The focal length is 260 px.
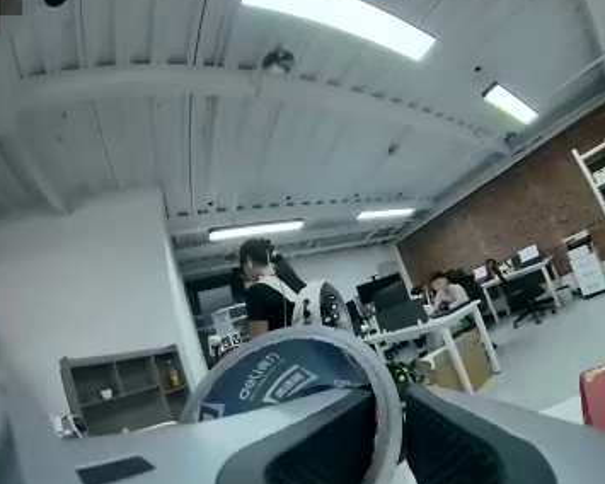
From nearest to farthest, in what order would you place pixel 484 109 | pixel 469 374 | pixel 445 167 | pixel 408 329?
pixel 469 374 < pixel 408 329 < pixel 484 109 < pixel 445 167

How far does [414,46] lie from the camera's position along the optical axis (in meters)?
1.365

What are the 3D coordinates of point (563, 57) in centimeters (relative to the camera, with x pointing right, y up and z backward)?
(274.1, 230.3, -161.5)

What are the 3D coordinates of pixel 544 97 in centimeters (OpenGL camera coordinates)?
(313.9, 215.8, -228.7)

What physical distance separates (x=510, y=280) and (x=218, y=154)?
4216 millimetres

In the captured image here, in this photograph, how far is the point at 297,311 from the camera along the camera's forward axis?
110.3 centimetres

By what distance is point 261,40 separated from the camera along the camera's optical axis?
1608 millimetres

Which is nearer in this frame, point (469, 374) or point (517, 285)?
point (469, 374)

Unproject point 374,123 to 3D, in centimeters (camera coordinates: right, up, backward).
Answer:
(71.6, 131.0, -262.6)

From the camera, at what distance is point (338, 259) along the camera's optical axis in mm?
4751

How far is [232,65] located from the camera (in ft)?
5.728

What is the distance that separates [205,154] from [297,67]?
3.864 ft

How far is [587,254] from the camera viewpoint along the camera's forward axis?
2037mm

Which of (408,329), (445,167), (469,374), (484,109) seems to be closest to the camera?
(469,374)

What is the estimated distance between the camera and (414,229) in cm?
505.3

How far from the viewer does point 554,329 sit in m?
1.883

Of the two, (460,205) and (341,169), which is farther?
(460,205)

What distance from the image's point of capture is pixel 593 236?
7.097 ft

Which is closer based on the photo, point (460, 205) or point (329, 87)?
point (329, 87)

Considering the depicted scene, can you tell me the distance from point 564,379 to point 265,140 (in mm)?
3361

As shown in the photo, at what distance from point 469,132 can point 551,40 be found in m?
1.551

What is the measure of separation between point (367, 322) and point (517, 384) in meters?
1.879

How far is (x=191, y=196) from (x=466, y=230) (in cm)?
448.8
